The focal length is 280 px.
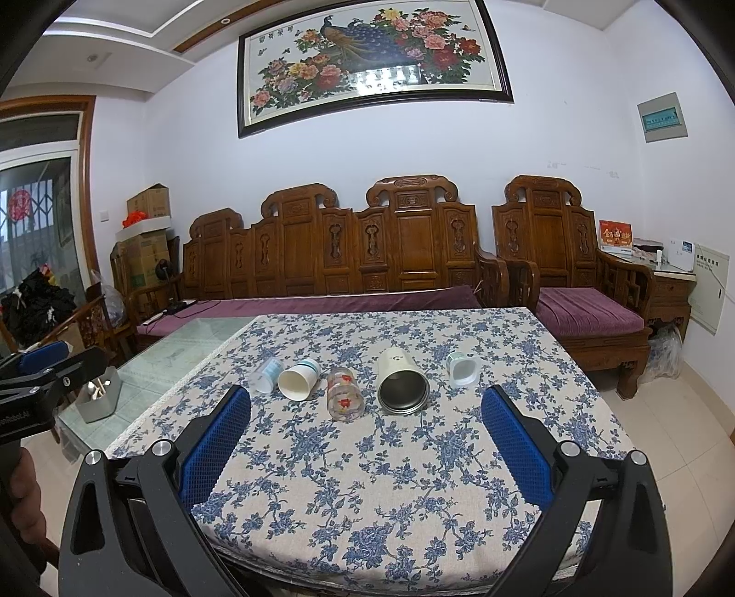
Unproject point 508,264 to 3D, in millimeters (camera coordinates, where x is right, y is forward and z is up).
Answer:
(575, 1027, 181)

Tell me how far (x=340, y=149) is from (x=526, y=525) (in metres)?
1.827

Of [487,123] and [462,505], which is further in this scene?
[487,123]

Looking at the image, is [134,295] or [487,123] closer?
[487,123]

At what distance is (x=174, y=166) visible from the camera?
1768mm

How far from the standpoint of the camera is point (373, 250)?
1601 millimetres

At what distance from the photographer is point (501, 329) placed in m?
0.750

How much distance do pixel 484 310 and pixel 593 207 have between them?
4.189ft

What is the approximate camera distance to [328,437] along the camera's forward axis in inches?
17.27

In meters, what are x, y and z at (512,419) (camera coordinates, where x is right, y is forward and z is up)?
(0.052, 0.086, -0.039)

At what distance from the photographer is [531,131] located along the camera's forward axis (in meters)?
1.233

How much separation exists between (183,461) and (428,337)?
2.404ft

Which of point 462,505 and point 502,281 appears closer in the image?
point 462,505

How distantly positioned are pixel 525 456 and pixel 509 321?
81.8 cm

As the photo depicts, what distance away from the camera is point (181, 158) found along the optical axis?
1.732 m

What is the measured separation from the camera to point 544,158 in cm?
127.1

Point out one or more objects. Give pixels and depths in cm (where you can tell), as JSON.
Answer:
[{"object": "clear plastic cup", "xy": [268, 374]}, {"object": "cream steel-lined tumbler", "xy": [400, 381], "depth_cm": 50.2}, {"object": "small pale cup", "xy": [463, 370], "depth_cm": 52.8}, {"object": "printed glass", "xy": [345, 393]}, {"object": "white paper cup", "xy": [297, 380], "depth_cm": 53.5}]

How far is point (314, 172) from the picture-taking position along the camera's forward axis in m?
1.600
